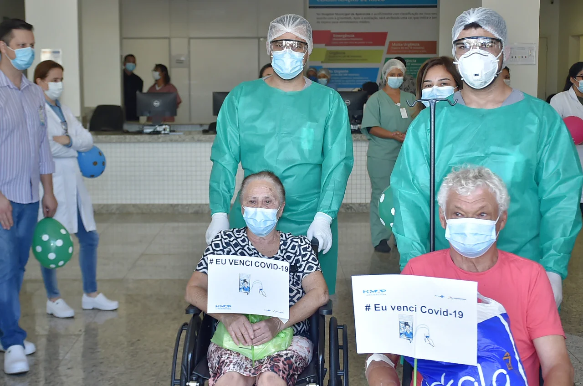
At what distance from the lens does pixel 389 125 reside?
522 centimetres

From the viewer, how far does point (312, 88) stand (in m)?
2.57

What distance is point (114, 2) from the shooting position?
387 inches

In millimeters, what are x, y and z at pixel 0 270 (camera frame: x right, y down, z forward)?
(-1316, 352, 2951)

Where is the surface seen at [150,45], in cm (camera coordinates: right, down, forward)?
(-223, -233, 1031)

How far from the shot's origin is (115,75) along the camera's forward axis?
9.91 metres

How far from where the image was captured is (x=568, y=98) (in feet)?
16.8

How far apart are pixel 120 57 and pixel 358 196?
4886 mm

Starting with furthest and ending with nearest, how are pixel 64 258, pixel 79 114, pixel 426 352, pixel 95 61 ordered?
pixel 95 61, pixel 79 114, pixel 64 258, pixel 426 352

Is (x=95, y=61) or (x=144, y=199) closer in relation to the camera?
(x=144, y=199)

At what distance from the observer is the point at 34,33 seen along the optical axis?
6395 mm

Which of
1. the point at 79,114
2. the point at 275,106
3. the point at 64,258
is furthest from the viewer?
the point at 79,114

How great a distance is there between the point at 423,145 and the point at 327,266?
0.81 m

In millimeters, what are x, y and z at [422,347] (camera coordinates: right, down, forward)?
(293, 344, 1457)

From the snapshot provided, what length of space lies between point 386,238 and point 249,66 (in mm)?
5749

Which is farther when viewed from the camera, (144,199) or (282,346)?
(144,199)

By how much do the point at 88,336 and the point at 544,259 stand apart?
2466 mm

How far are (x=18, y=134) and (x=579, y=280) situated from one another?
3.75m

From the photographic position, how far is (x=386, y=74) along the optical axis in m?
5.23

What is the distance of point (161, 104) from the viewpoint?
7.37 m

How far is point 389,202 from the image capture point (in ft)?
8.34

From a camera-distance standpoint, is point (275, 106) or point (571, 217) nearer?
point (571, 217)

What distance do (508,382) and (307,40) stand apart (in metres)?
1.52
